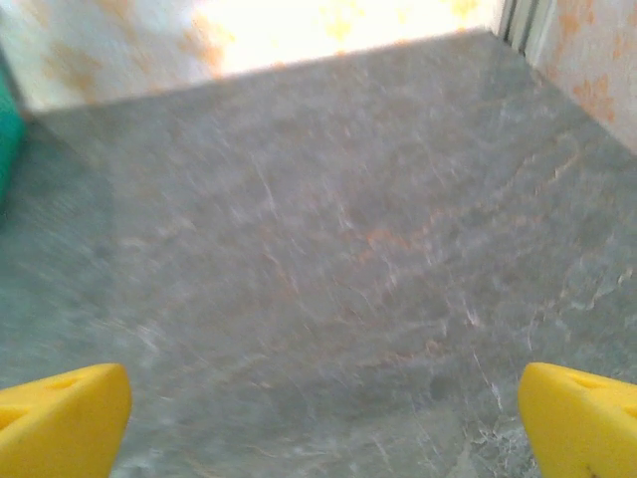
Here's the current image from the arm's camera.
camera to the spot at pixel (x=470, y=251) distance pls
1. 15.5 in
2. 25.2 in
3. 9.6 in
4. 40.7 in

3.

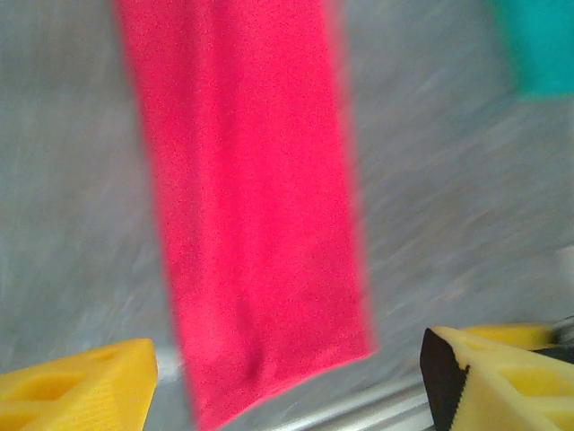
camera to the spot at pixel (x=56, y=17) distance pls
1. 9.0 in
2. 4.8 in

1.

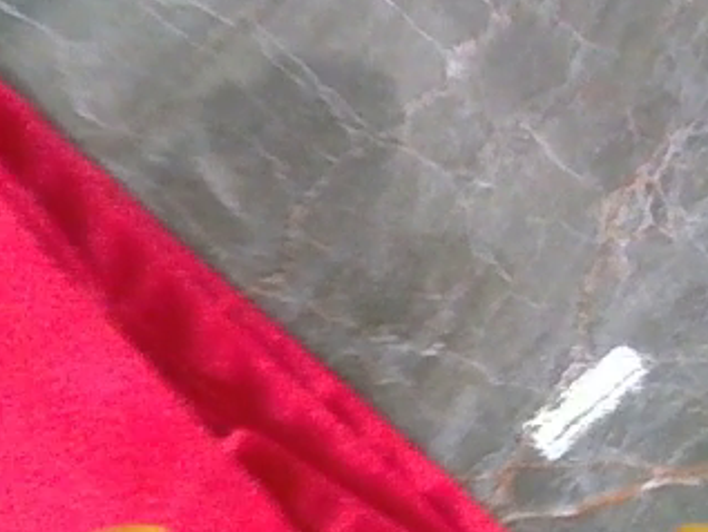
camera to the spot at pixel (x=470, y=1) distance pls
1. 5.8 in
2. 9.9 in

1.

